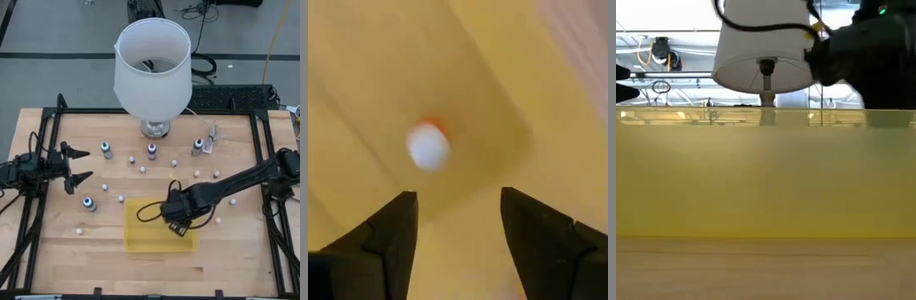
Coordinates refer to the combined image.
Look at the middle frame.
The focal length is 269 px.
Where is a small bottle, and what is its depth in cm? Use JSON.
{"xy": [428, 146], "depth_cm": 11.5}
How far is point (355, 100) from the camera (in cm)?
14.9
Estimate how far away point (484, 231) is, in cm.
17.2
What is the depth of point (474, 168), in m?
0.161
